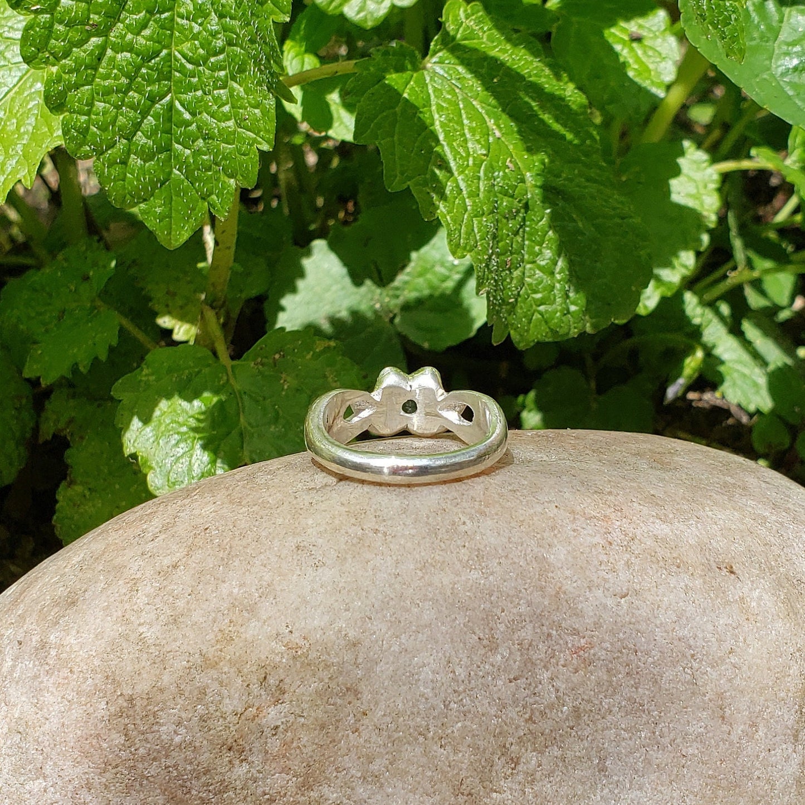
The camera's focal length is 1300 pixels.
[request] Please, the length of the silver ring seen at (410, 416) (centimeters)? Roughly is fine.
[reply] around 2 centimeters
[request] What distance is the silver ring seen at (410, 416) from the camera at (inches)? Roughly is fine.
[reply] Approximately 6 inches.
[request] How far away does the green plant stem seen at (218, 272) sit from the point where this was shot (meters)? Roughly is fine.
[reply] Somewhere near 0.16 meters.
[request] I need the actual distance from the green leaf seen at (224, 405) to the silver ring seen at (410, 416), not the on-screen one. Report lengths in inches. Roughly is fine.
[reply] 1 inch
